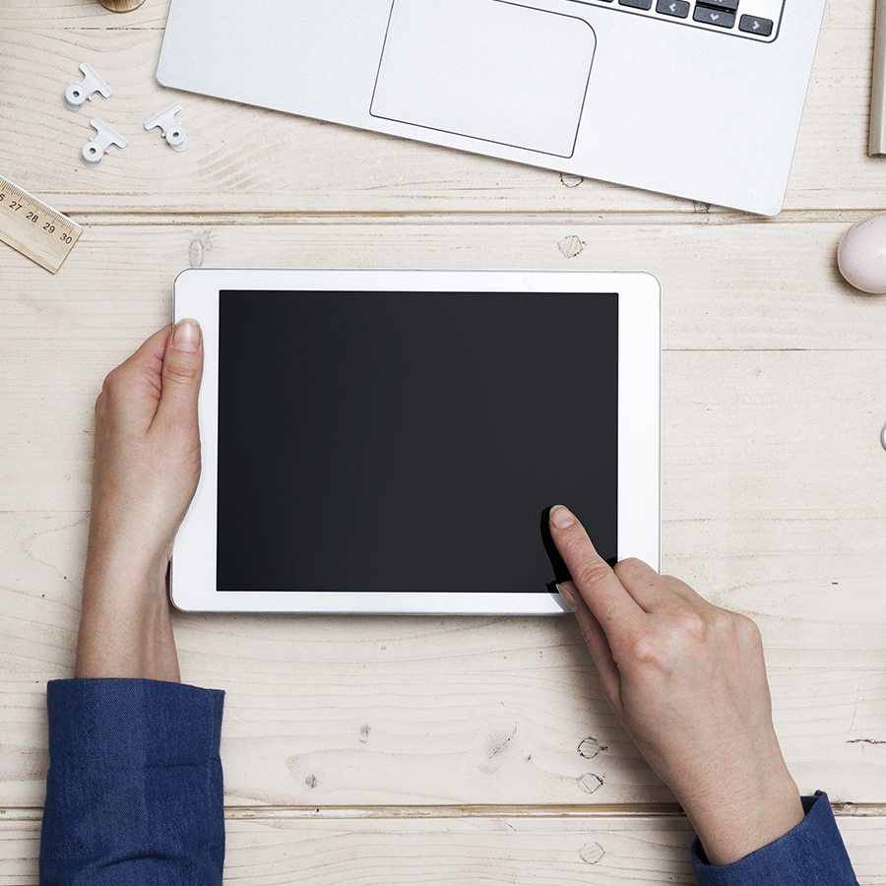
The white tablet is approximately 226 mm in width.
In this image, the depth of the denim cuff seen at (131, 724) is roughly 726 mm.
